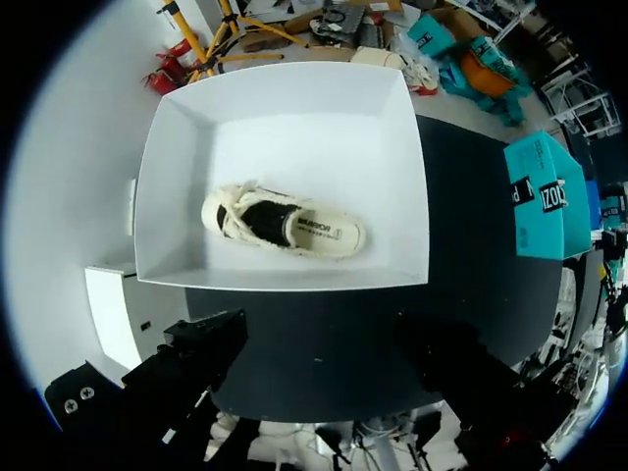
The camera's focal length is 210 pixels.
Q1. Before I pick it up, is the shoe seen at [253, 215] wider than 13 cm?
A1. No.

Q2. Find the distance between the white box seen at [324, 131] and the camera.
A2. Roughly 34.1 cm from the viewpoint.

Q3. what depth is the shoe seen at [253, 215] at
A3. The depth is 27.8 cm.

